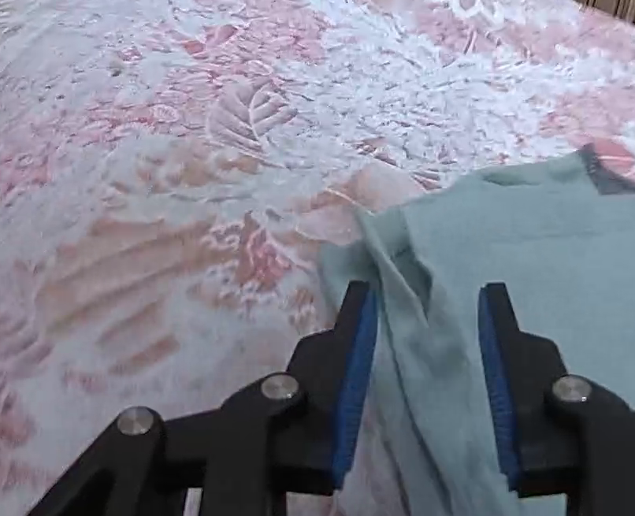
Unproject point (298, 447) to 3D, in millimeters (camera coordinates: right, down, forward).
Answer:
(-4, 31, 77)

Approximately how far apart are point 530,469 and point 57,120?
0.222 meters

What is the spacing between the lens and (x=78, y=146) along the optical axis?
19.1 cm

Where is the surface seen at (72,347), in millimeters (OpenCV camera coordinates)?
(-84, 33, 149)

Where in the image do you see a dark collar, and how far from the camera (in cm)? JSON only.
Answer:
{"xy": [608, 184], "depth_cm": 20.8}

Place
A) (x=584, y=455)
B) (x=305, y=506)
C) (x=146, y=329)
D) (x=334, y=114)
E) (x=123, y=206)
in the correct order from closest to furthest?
(x=584, y=455)
(x=305, y=506)
(x=146, y=329)
(x=123, y=206)
(x=334, y=114)

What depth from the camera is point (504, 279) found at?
172 millimetres

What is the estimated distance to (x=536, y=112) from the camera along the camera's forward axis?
0.796 ft

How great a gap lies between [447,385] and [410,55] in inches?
7.36

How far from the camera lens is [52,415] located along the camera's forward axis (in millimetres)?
136

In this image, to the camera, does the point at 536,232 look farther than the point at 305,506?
Yes

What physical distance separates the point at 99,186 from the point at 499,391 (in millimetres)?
164

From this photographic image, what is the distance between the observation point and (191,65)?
225 mm

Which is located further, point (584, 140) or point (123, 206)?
point (584, 140)

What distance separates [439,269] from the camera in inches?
6.76

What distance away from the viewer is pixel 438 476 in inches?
5.43

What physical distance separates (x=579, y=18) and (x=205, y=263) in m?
0.352

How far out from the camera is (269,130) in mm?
209

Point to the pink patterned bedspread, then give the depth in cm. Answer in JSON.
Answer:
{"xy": [107, 158], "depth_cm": 19.0}
